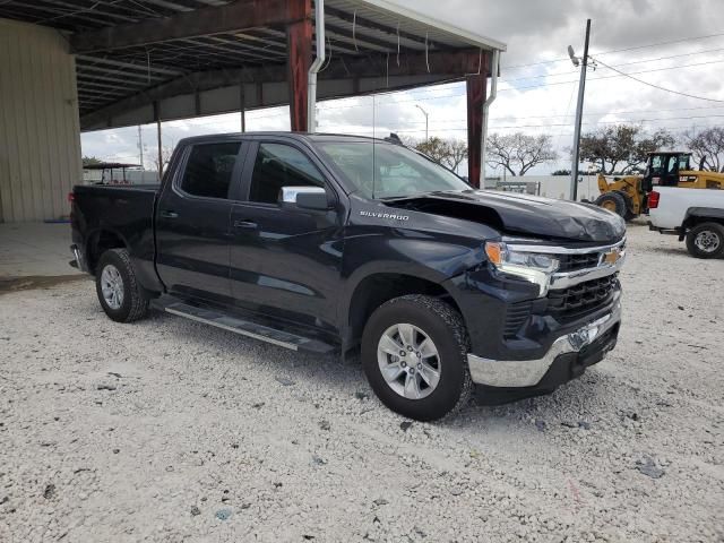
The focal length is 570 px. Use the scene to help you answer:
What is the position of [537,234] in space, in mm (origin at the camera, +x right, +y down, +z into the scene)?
(1018, -213, 3314)

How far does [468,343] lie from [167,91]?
967 inches

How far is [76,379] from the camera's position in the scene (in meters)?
4.34

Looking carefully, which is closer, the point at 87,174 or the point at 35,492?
the point at 35,492

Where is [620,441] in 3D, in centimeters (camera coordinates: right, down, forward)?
(157, 104, 348)

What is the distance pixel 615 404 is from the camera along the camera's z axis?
13.2 ft

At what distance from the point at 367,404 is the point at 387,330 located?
0.64 m

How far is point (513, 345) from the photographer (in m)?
3.22

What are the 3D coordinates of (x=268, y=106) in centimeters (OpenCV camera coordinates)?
(-380, -671, 2334)

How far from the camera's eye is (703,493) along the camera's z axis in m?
2.94

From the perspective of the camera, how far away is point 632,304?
710 cm

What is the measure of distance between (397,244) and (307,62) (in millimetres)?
7845

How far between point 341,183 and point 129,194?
101 inches

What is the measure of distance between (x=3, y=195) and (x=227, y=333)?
44.1 feet

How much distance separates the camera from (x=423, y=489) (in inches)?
116

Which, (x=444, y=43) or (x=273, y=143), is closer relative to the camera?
(x=273, y=143)

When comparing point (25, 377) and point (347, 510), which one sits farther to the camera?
point (25, 377)

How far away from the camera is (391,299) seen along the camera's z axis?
3.78 meters

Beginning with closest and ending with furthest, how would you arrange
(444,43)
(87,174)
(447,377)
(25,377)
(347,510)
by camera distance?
(347,510) < (447,377) < (25,377) < (444,43) < (87,174)

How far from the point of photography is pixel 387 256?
3.60 metres

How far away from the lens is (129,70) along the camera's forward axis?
72.1 feet

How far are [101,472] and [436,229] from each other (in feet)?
7.52

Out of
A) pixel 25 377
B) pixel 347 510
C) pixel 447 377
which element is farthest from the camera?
pixel 25 377
